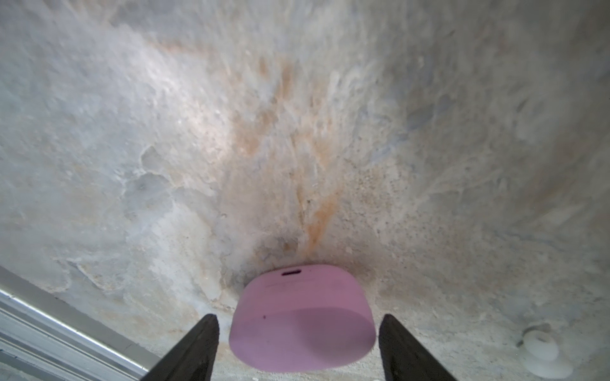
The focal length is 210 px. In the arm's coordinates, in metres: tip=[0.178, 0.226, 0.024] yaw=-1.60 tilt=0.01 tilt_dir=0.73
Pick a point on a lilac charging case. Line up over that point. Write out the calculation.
Lilac charging case: at (297, 290)
Going straight down, the gripper lands at: (296, 324)
Gap right in the image ≈ 0.000 m
Gap up in the image ≈ 0.022 m
Image right, in the arm's axes = (cos(yaw), sin(yaw)) = (cos(-1.60), sin(-1.60)) = (-0.029, -1.000)
Image up, in the arm's axes = (-sin(yaw), cos(yaw)) = (1.000, -0.029)
Move = gap right · image right + gap up · image up = 0.000 · (-0.029, -1.000) + 0.022 · (1.000, -0.029) = (0.022, -0.001) m
Goal = tip + move = (0.178, 0.226) + (0.022, -0.001) = (0.200, 0.225) m
Distance to move = √(0.022² + (-0.001)²) = 0.022 m
Lined up to begin with (within 0.02 m)? 0.022 ≥ 0.02, so no
